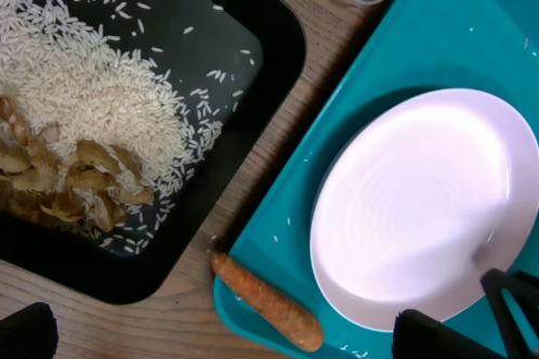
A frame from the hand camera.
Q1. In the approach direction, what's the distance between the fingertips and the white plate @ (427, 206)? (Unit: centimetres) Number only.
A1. 16.6

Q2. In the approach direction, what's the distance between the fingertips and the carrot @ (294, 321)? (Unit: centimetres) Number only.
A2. 11.4

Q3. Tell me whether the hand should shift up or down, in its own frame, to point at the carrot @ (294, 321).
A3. down

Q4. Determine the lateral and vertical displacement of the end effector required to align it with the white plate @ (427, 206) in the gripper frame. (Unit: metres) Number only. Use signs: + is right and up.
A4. [0.153, -0.051]

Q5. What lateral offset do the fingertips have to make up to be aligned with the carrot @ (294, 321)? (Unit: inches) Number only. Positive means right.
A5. 1.9

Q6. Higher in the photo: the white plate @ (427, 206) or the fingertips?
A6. the white plate @ (427, 206)

